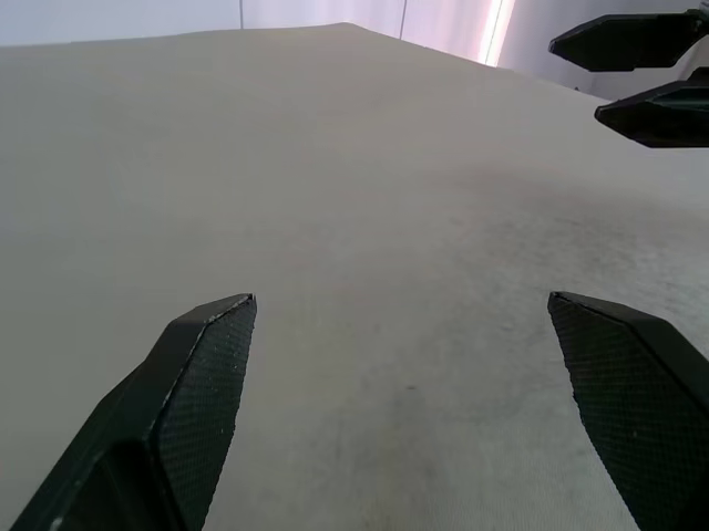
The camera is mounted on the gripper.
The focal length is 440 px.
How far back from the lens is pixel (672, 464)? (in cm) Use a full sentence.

Seen from the camera, pixel (672, 464) lies at a depth of 6.4 centimeters.

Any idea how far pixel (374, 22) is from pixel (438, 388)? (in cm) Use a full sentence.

The distance of pixel (374, 22) from pixel (438, 388) is about 91.3 centimeters.

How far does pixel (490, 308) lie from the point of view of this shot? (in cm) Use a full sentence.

Pixel (490, 308) is at a depth of 21.7 centimeters.

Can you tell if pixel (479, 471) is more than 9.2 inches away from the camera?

no

